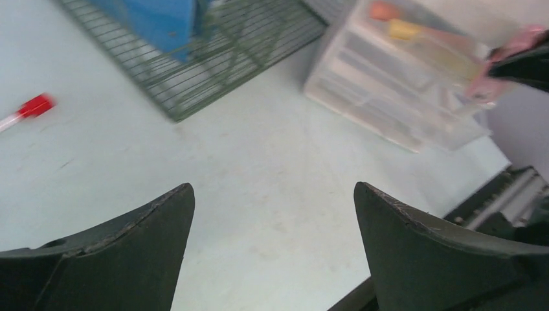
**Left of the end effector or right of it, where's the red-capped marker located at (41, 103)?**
left

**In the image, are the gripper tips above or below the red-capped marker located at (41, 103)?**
below

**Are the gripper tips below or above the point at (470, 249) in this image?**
above

